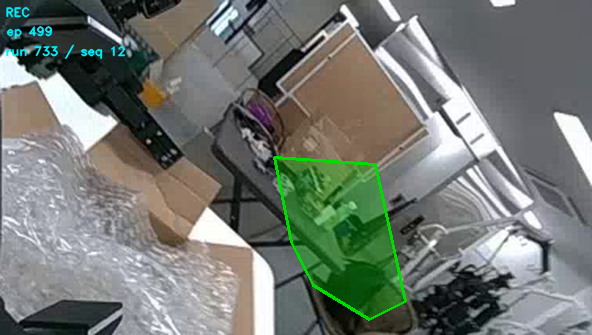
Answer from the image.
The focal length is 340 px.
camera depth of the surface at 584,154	331 centimeters
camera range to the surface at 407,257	357 centimeters
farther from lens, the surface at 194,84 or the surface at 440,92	The surface at 440,92
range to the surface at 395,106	356 centimeters
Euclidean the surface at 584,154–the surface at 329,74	255 centimeters
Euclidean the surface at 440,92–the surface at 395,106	99 centimeters
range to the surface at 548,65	289 centimeters
